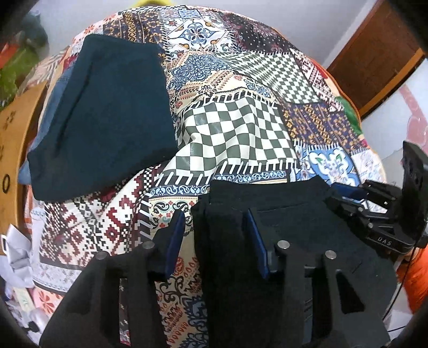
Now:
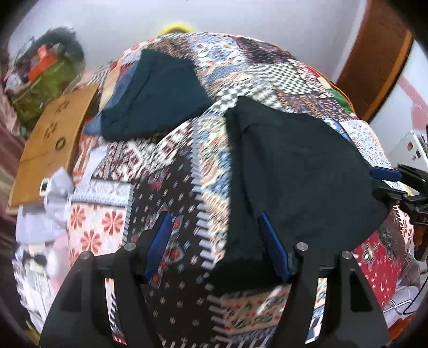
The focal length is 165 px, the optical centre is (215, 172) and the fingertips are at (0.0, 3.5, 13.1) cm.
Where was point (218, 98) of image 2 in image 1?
[187, 135]
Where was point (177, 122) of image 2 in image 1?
[121, 177]
